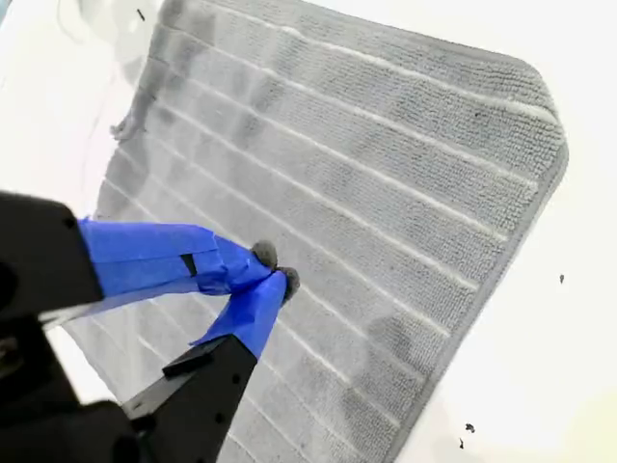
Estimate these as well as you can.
Question: Which of point (417, 213) or point (60, 191) is the shorter distance from the camera?
Answer: Point (417, 213) is nearer.

Question: Order point (254, 381) and point (147, 357) by distance to the camera: which is closest?
Answer: Should be point (254, 381).

Question: Next, the distance between point (254, 381) and point (515, 28). Use inches.
Answer: Around 8.6 in, point to point.

Question: Give me the range from the camera to point (515, 28). Use inches.
Answer: 7.1 in from the camera.

Question: How far does the camera sit from point (447, 173)? Use inches.
Answer: The depth is 7.7 in.

Question: Can you estimate how far point (147, 357) is from point (581, 253)? Use inches.
Answer: Around 10.6 in, point to point.

